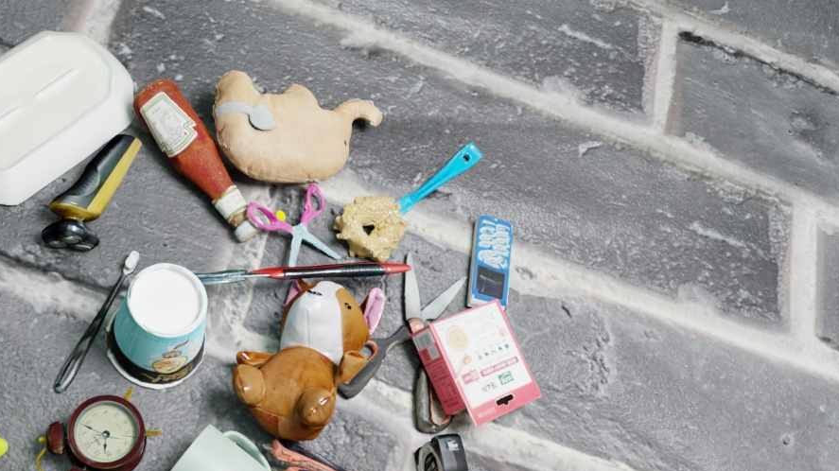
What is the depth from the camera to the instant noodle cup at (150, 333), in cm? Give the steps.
Opposite edges: (157, 263), (157, 389)
Real size parallel to the image plane ≈ 13.0 cm
Size in the image = 389 - 263 = 126 px
Focal length ≈ 870 px
Depth = focal length * real size / size in the image = 870 * 13.0 / 126 = 89.8 cm
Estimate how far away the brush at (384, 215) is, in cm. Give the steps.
Opposite edges: (469, 142), (361, 258)
Real size parallel to the image plane ≈ 19.7 cm
Size in the image = sqrt((469 - 361)^2 + (258 - 142)^2) = 158 px
Depth = focal length * real size / size in the image = 870 * 19.7 / 158 = 108.5 cm
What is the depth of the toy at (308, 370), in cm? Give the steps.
Opposite edges: (377, 288), (277, 438)
Real size parallel to the image plane ≈ 19.4 cm
Size in the image = sqrt((377 - 277)^2 + (438 - 288)^2) = 180 px
Depth = focal length * real size / size in the image = 870 * 19.4 / 180 = 93.8 cm
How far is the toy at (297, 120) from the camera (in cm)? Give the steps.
Opposite edges: (215, 86), (379, 124)
Real size parallel to the image plane ≈ 20.2 cm
Size in the image = sqrt((379 - 215)^2 + (124 - 86)^2) = 168 px
Depth = focal length * real size / size in the image = 870 * 20.2 / 168 = 104.6 cm
